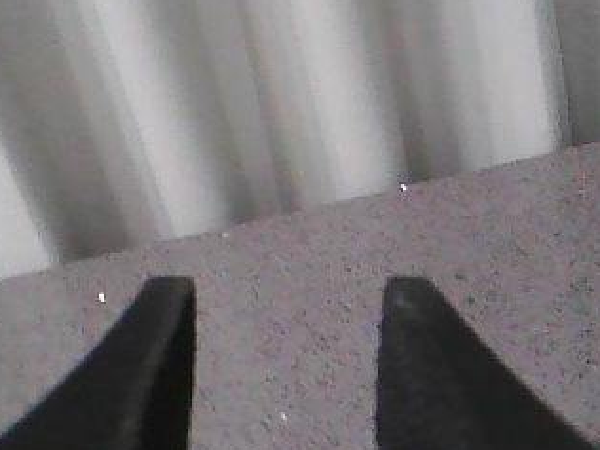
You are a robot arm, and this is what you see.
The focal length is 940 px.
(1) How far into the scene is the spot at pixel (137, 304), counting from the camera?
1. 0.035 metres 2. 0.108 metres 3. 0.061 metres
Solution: 2. 0.108 metres
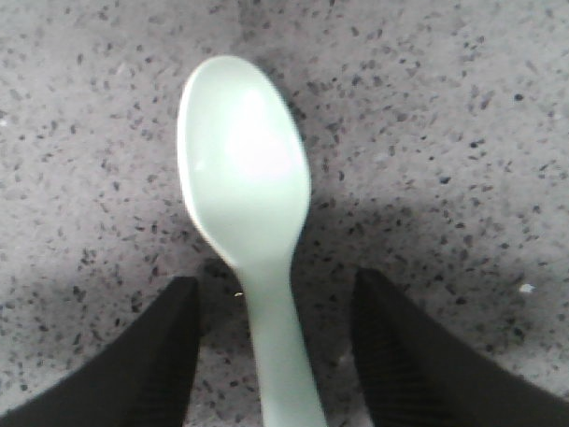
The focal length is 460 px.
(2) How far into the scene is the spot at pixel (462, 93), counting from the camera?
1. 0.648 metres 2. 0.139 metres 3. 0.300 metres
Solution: 2. 0.139 metres
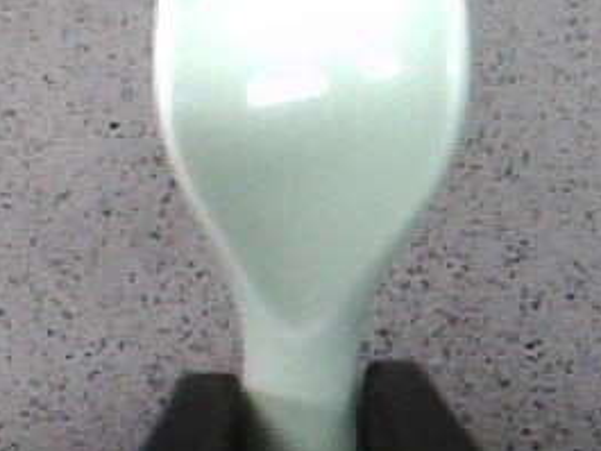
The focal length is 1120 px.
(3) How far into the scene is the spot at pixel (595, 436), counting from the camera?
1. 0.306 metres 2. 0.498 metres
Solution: 1. 0.306 metres
